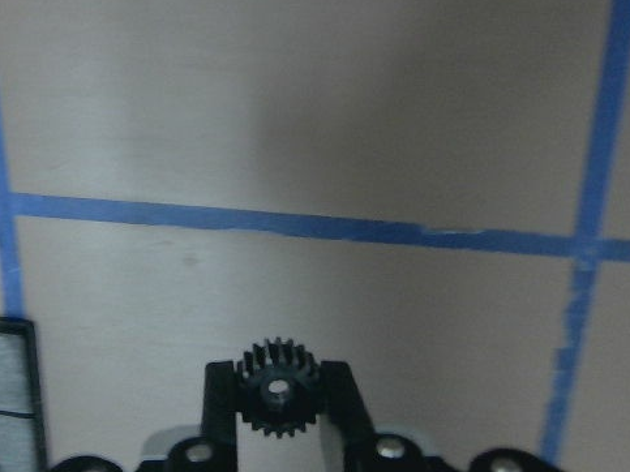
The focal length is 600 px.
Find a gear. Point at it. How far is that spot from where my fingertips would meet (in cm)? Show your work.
Where the fingertips would meet: at (277, 399), depth ≈ 16.0 cm
Gear: at (281, 382), depth ≈ 14.5 cm
Forward = object depth - fingertip depth = 14.5 - 16.0 = -1.5 cm
Right of the fingertips ≈ 0.0 cm
Down from the fingertips ≈ -1.0 cm
Total distance = √(forward² + right² + down²) = √((-1.5)² + 0.0² + (-1.0)²) = 1.8 cm
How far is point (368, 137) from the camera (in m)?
0.220
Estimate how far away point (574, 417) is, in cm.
25.9
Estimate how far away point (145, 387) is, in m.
0.261
